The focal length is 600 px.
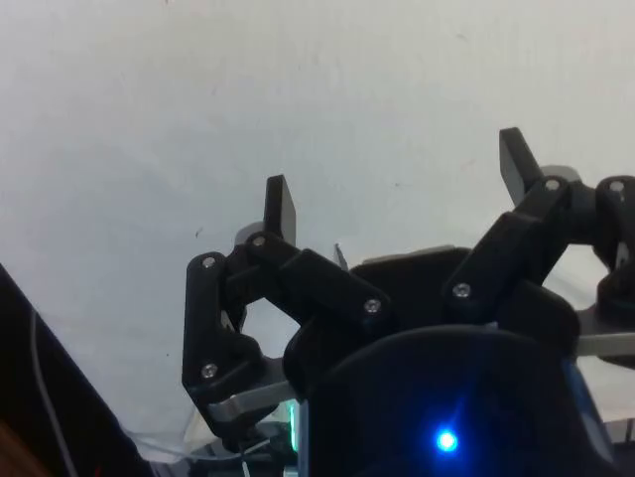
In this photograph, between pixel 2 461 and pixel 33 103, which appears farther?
pixel 2 461

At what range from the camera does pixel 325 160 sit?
619 millimetres

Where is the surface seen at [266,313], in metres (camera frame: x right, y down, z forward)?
(-0.067, 0.081, 0.755)

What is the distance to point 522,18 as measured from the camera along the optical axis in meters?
0.533

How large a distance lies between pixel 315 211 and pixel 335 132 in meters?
0.098

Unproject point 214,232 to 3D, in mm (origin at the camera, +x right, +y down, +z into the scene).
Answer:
(-117, -19, 673)

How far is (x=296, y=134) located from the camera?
599 mm

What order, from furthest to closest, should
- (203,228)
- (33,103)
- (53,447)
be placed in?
(53,447)
(203,228)
(33,103)

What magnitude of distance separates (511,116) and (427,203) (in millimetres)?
123

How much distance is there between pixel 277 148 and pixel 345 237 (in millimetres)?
137

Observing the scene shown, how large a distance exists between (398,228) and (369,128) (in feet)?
0.429

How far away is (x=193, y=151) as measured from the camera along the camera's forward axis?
1.994 feet

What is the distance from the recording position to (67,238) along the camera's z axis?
0.675 meters

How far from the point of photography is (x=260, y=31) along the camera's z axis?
0.534 m

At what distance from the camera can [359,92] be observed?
22.54 inches

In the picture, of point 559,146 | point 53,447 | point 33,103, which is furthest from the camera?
point 53,447

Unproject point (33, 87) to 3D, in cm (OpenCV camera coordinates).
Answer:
(-26.4, -14.9, 56.1)

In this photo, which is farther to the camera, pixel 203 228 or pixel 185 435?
pixel 185 435

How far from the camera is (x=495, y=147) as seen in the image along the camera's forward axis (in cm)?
61.5

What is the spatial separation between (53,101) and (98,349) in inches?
13.89

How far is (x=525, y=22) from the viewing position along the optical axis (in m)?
0.536

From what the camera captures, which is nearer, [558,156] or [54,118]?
[54,118]

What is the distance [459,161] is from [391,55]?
0.138 m
